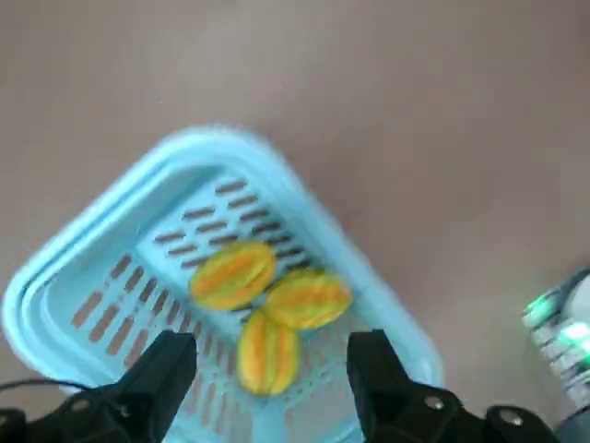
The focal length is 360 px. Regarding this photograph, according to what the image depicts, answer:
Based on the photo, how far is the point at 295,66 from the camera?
0.381 meters

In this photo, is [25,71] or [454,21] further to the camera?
[454,21]

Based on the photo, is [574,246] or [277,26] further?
[574,246]

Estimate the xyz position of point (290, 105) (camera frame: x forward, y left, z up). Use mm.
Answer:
(393, 8, 132)

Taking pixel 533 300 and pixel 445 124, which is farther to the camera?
pixel 533 300

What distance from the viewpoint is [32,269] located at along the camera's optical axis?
0.234m

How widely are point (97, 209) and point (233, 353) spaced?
29.0 centimetres

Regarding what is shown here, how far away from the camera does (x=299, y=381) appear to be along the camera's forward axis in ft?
1.398

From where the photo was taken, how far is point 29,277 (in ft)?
0.770

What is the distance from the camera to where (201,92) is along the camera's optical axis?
376 mm

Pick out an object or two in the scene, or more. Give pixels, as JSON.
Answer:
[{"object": "basket", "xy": [83, 268]}]

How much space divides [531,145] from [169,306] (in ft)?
1.590

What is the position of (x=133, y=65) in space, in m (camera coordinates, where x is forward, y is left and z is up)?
(0.360, 0.167, 0.162)

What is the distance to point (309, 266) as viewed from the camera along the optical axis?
0.457 meters

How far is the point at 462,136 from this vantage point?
1.415 feet

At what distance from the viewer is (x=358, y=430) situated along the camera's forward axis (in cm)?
34.5

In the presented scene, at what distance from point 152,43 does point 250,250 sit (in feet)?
0.760

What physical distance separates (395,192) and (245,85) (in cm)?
21.7
